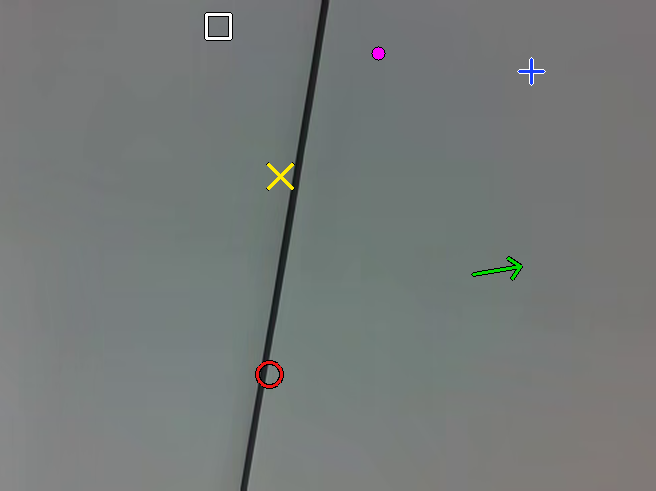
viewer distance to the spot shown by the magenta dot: 401 mm
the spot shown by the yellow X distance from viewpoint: 431 mm
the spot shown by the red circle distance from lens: 449 mm
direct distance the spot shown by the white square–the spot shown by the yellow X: 81 mm
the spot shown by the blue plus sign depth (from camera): 368 mm
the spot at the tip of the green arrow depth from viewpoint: 382 mm
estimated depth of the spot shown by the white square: 412 mm
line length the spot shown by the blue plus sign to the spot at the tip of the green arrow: 90 mm
